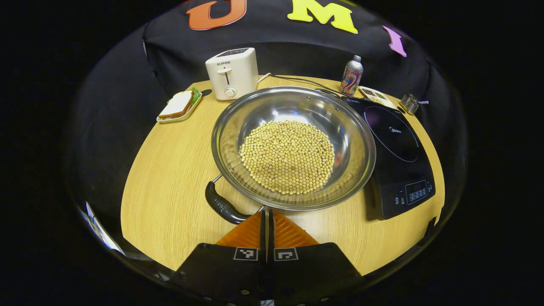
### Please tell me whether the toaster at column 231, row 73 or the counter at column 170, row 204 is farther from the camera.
The toaster

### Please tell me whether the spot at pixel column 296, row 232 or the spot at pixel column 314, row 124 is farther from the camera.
The spot at pixel column 314, row 124

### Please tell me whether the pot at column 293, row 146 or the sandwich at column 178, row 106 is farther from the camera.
The sandwich

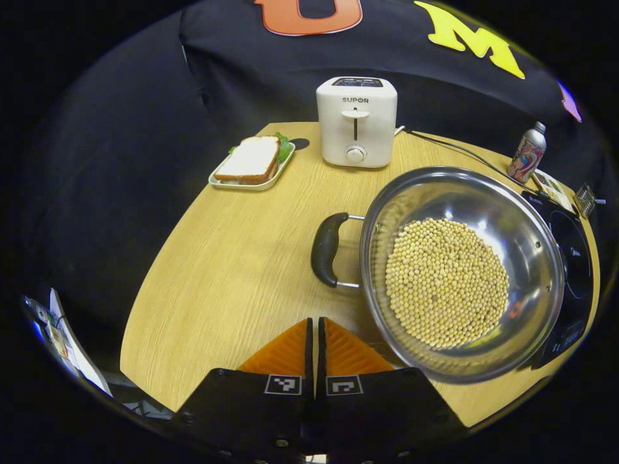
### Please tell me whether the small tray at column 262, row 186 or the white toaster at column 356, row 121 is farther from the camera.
The small tray

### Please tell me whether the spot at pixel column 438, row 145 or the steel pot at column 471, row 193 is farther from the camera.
The spot at pixel column 438, row 145

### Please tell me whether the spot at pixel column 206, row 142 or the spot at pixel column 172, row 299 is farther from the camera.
The spot at pixel column 206, row 142

